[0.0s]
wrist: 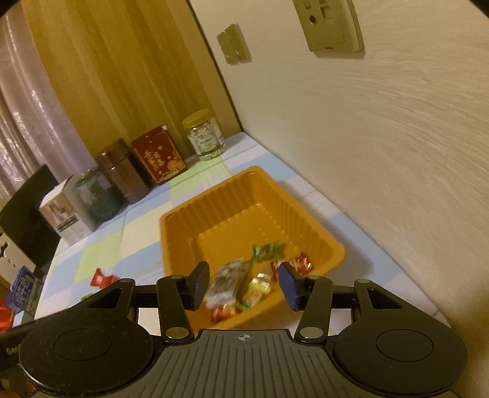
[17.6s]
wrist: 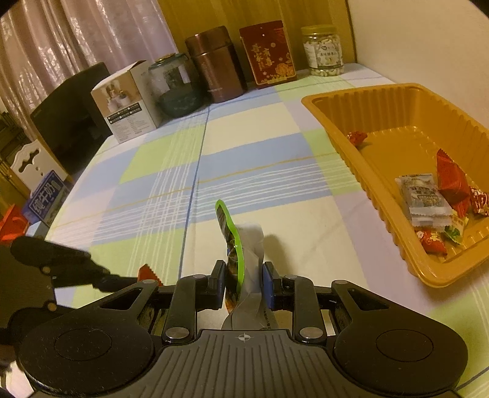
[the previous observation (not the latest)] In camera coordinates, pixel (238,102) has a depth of 65 centimeters.
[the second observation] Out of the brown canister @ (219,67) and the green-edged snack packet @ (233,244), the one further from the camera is the brown canister.
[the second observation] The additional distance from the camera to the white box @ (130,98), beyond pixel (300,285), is 38 centimeters.
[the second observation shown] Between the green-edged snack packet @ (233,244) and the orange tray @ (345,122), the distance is 25 centimeters.
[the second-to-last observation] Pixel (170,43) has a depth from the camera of 54 centimeters.
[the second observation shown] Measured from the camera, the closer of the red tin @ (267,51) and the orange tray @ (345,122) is the orange tray.
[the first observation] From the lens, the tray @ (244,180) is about 43 centimeters away.
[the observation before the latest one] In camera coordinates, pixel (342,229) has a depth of 33 centimeters.
